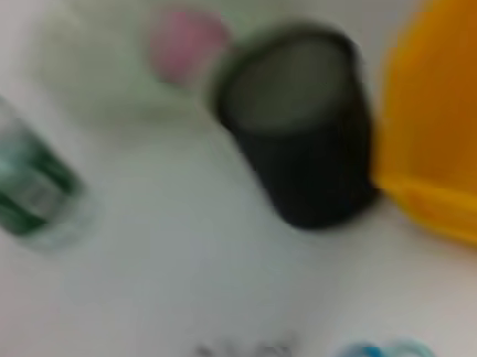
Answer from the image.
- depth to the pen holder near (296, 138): 33.6 cm
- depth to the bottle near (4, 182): 40.2 cm
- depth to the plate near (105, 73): 54.3 cm
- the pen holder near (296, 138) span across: 7.3 cm
